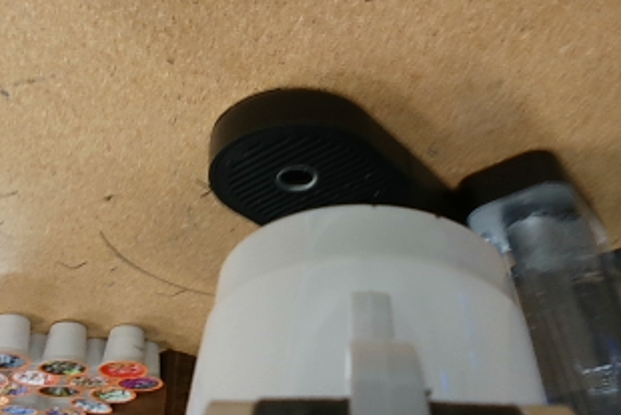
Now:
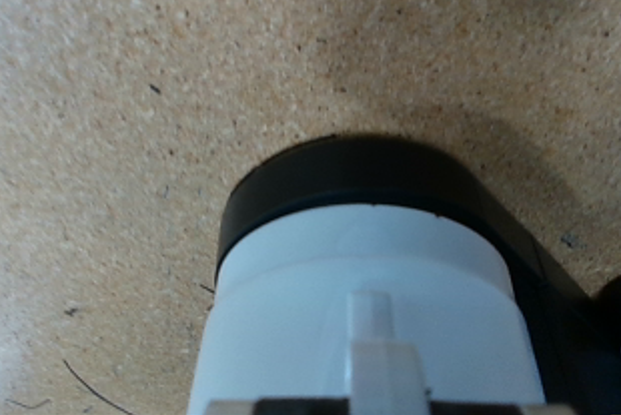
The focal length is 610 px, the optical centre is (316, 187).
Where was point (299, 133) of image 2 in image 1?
[257, 87]
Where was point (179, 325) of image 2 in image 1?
[181, 207]
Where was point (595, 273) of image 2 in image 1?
[453, 173]
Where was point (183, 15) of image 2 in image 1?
[187, 22]
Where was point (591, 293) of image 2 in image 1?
[452, 187]
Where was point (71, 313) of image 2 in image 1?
[108, 199]
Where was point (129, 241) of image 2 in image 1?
[149, 152]
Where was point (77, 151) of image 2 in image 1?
[119, 96]
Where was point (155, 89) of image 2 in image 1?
[169, 61]
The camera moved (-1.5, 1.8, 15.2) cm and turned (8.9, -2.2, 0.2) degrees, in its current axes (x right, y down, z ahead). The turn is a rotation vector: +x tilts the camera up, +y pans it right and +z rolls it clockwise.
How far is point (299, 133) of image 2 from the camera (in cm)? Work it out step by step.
Same point in image 1: (257, 87)
Lens distortion: small
With the camera's turn undone = (257, 87) rotated by (-8.9, 2.2, -0.2) degrees = (281, 183)
Disparity in y = 183 − 133 = 50 px
Pixels from centre = 183 − 187 = -4 px
Depth = (focal length × move down − pixels from centre × move ahead) ÷ disparity = (610 × 1.8 − (-4) × 15.2) ÷ 50 = (1098 − (-60.8)) ÷ 50 = 1158.8 ÷ 50 = 23.2 cm
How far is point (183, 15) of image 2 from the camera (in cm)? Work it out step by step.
Same point in image 1: (187, 22)
Lens distortion: small
With the camera's turn undone = (187, 22) rotated by (-8.9, 2.2, -0.2) degrees = (214, 122)
Disparity in y = 122 − 15 = 107 px
Pixels from centre = 122 − 187 = -65 px
Depth = (focal length × move down − pixels from centre × move ahead) ÷ disparity = (610 × 1.8 − (-65) × 15.2) ÷ 107 = (1098 − (-988)) ÷ 107 = 2086 ÷ 107 = 19.5 cm
